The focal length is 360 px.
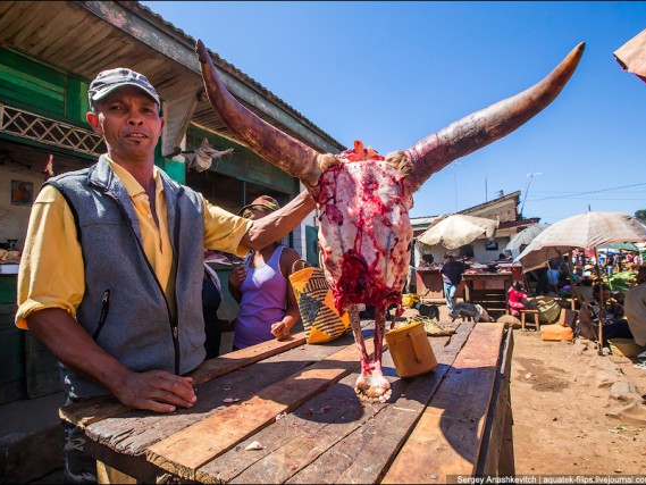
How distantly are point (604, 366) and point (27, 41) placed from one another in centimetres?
967

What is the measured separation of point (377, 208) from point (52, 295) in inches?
53.9

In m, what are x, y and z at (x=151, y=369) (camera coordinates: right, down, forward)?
(-0.79, 0.58, 1.62)

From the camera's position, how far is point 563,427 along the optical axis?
13.6 ft

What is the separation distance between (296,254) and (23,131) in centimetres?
379

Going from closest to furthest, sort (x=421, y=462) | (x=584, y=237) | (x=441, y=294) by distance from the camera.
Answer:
(x=421, y=462)
(x=584, y=237)
(x=441, y=294)

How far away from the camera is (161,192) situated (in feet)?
6.22

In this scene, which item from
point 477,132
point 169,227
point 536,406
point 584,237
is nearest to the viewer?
point 477,132

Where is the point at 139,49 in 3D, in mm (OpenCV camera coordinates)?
(-2439, -2557, 4672)

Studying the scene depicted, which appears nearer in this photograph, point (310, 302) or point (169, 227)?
point (169, 227)

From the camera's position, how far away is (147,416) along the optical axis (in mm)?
1407

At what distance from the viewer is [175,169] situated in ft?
19.9

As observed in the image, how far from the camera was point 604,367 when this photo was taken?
19.6ft

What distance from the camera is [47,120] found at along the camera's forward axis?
4453mm

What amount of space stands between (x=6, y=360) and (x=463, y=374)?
16.8 ft

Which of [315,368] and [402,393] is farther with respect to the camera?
[315,368]

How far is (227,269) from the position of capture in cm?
706

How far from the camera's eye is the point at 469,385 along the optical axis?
5.97 ft

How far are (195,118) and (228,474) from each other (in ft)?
21.9

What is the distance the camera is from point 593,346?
7233 millimetres

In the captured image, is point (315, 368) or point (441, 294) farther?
point (441, 294)

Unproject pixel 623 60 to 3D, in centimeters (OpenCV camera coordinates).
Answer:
(95, -57, 114)

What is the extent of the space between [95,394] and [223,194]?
8.75 metres
